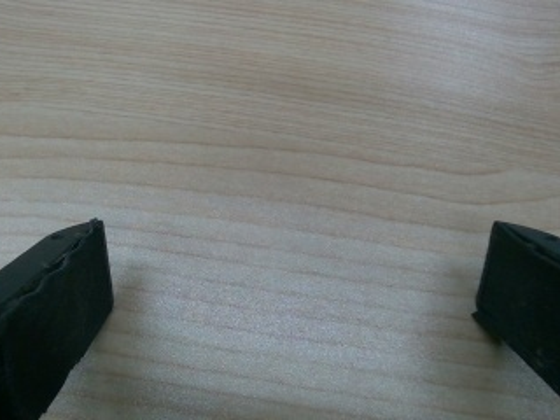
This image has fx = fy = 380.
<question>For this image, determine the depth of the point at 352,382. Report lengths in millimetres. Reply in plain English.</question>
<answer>The camera sees the point at 352,382 at a depth of 91 millimetres.</answer>
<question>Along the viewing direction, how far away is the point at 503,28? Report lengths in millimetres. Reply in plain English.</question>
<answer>The point at 503,28 lies at roughly 149 millimetres from the camera.</answer>
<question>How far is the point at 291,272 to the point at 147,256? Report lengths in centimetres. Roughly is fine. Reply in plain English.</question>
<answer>The segment joining the point at 291,272 and the point at 147,256 has a length of 4 centimetres.</answer>
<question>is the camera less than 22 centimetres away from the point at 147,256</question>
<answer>yes</answer>
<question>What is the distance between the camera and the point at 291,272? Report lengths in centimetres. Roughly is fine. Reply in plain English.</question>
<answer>The point at 291,272 is at a depth of 10 centimetres.</answer>
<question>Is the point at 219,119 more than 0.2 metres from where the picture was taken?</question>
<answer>no</answer>
